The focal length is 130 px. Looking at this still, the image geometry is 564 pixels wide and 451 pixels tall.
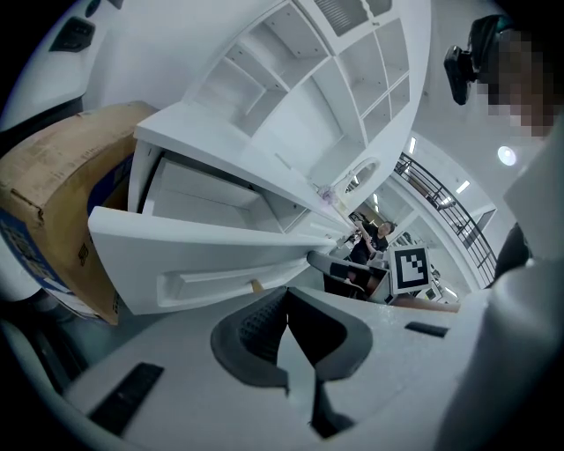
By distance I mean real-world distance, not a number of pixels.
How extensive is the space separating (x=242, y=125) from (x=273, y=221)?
1.601ft

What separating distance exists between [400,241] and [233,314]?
4.765 metres

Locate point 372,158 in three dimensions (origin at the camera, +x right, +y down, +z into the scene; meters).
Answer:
(1.083, -0.800, 1.351)

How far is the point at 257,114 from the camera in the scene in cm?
46.6

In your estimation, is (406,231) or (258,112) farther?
(406,231)

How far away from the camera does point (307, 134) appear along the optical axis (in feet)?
2.649

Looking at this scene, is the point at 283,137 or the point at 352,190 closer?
the point at 283,137

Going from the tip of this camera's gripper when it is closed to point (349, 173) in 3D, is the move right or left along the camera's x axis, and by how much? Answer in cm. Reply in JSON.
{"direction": "right", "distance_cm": 76.2}

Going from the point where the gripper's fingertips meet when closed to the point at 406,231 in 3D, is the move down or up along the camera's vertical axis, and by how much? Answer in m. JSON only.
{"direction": "down", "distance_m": 0.174}

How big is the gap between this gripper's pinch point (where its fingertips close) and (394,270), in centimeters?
13.9

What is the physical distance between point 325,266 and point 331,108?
1.008 m

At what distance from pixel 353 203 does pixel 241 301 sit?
2434 millimetres

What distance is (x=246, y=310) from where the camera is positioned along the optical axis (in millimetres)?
69

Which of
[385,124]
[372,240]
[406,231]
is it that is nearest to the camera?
[385,124]

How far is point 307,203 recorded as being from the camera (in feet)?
1.092

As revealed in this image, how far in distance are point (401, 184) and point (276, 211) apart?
4.533 meters

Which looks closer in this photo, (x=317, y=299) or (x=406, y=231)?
(x=317, y=299)

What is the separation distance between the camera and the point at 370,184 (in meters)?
1.906

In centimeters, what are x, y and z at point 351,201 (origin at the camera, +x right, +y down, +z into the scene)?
(107.5, -35.4, 196.4)

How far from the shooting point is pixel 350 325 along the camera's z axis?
0.053 meters

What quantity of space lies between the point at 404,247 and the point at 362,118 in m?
0.844

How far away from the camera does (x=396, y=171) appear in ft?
10.819

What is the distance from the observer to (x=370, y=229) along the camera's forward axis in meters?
1.788

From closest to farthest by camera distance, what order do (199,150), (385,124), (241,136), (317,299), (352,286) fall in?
(317,299)
(199,150)
(352,286)
(241,136)
(385,124)

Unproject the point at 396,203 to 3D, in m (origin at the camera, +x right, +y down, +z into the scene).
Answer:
(3.673, -0.671, 3.557)

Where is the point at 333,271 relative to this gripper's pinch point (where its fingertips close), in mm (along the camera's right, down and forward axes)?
(69, 21, 81)

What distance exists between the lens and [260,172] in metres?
0.234
